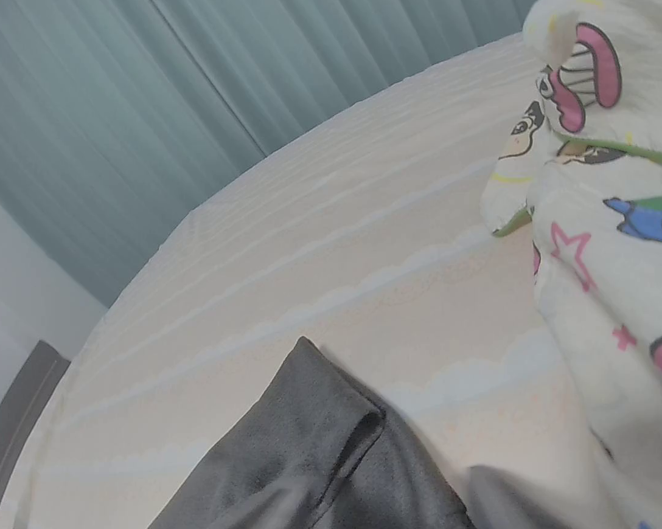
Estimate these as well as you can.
**Question:** What distance separates the point at (407, 251) from the camera? [metres]
**Answer:** 0.171

**Question:** Depth-wise, the point at (415, 242) or the point at (364, 328): which comes first?
**Answer:** point at (364, 328)

**Question:** How much extra depth does the point at (171, 466) have over the point at (586, 106)? [metres]
**Answer:** 0.048

**Question:** What's the depth of the point at (609, 138) in this frame? [metres]
**Answer:** 0.096

**Question:** what depth is the point at (505, 346) at
[metres]
**Answer:** 0.094

**Question:** I want to know how far the point at (415, 242) is from the point at (505, 346). [metres]
**Answer:** 0.089

**Question:** what's the real distance the point at (609, 138) to the point at (586, 106)
[metres]
**Answer:** 0.016

